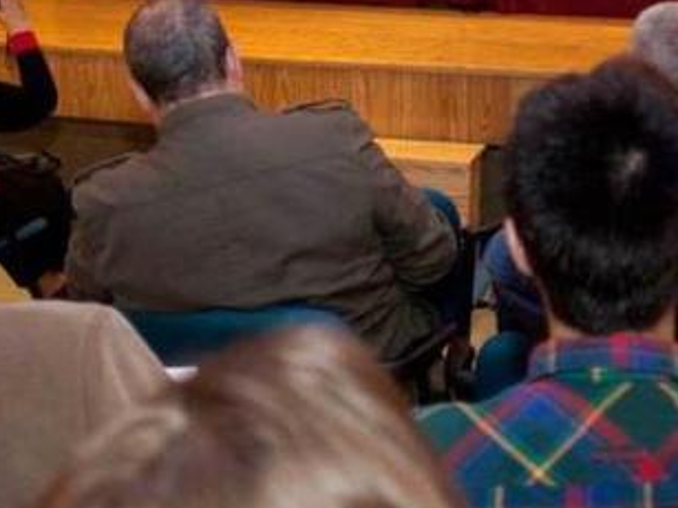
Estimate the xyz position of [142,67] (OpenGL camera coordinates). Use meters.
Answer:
(-0.37, 0.35, -2.68)

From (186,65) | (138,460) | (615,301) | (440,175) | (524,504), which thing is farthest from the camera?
(440,175)

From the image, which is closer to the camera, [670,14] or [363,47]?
[670,14]

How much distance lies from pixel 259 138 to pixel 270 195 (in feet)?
0.34

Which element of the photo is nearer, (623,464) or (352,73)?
(623,464)

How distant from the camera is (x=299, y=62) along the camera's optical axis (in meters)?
4.64

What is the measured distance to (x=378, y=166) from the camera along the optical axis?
8.25 feet

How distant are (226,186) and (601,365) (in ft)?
3.85

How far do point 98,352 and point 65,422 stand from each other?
3.1 inches

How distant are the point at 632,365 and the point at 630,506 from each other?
0.65 feet

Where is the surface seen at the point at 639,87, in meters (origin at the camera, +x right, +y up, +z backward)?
(0.33, 0.18, -1.51)

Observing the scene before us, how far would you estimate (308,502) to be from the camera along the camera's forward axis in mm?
543

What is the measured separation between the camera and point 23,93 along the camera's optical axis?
11.7 feet

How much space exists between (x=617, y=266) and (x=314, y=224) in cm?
106

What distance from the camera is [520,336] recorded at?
2.08 m

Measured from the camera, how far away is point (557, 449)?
1249 mm

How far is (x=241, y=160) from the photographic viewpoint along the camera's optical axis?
7.94ft

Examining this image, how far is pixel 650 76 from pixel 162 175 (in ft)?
3.54

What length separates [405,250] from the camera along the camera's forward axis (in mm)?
2616

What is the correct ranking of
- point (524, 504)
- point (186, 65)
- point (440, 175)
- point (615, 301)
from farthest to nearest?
point (440, 175) > point (186, 65) > point (615, 301) > point (524, 504)

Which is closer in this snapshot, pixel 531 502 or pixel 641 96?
pixel 531 502

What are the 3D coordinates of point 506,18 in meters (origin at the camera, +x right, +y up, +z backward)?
(0.69, 0.97, -5.67)

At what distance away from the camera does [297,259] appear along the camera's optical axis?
8.00ft
